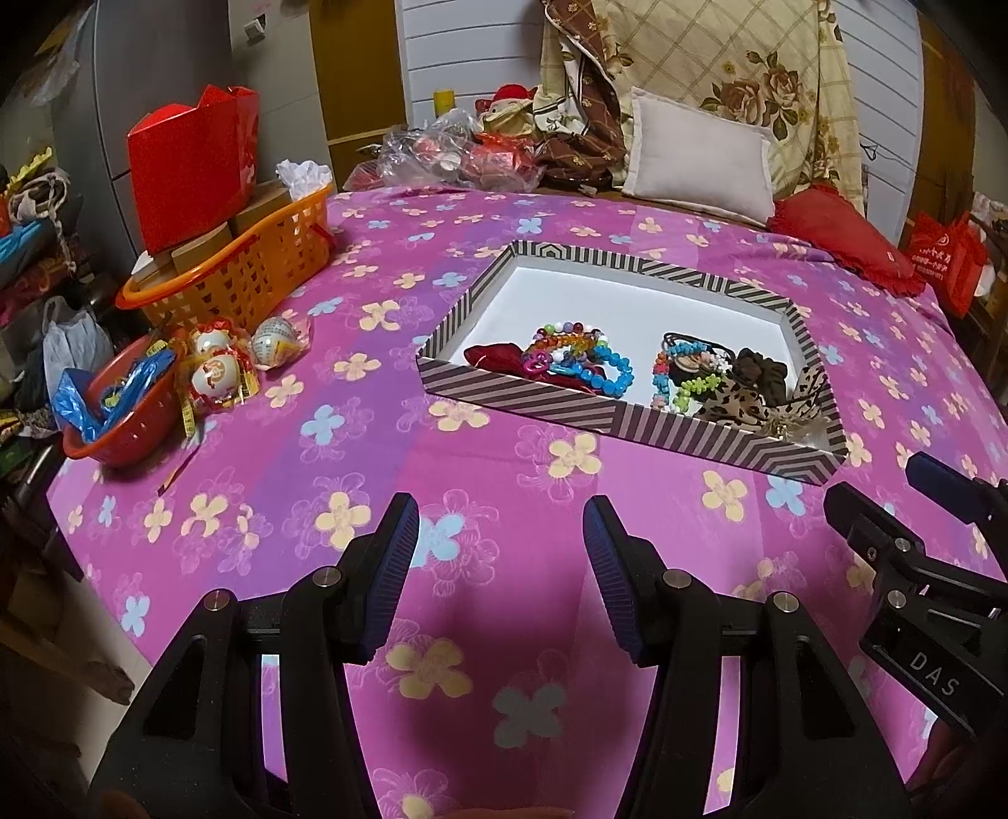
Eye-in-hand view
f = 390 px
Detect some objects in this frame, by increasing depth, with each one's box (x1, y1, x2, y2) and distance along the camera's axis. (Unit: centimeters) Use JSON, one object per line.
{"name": "striped cardboard box", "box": [418, 241, 847, 485], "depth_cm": 22.3}
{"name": "brown hair scrunchie", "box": [732, 348, 788, 408], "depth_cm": 26.2}
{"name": "blue beaded bracelet", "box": [551, 345, 634, 398], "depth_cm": 27.6}
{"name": "white round figurine", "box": [191, 353, 241, 403], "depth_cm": 28.7}
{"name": "white round figurine", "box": [194, 329, 232, 355], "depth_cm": 30.2}
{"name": "white round figurine", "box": [251, 317, 298, 368], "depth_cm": 31.3}
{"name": "orange plastic basket", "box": [115, 185, 335, 333], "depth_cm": 35.5}
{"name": "white pillow", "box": [623, 88, 774, 227], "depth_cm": 72.2}

